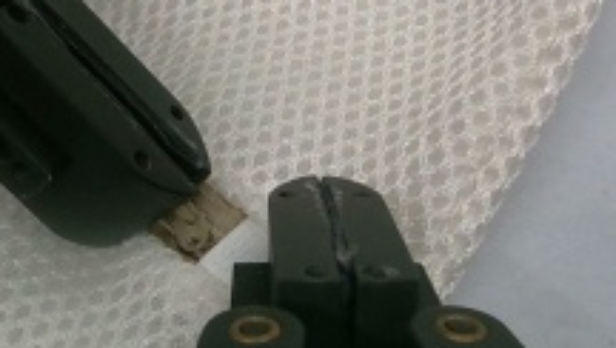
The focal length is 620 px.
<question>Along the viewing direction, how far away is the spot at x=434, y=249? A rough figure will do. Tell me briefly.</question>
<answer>Close to 10 centimetres.</answer>
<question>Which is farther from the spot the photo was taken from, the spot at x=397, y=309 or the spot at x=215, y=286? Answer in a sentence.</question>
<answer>My answer is the spot at x=215, y=286.</answer>
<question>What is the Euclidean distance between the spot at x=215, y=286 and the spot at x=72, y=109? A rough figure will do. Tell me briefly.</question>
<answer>About 4 centimetres.</answer>
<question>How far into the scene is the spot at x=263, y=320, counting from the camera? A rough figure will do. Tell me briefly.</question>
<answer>Close to 7 centimetres.</answer>
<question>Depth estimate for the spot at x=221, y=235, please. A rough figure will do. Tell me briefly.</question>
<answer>Depth: 11 centimetres.</answer>
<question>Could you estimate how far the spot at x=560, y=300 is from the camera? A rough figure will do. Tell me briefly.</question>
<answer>11 centimetres or so.</answer>
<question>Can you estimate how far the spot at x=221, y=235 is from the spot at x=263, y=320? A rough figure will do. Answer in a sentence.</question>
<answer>It comes to 4 centimetres.</answer>
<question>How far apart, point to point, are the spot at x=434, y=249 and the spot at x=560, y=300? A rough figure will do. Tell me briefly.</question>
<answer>About 3 centimetres, straight-line.</answer>
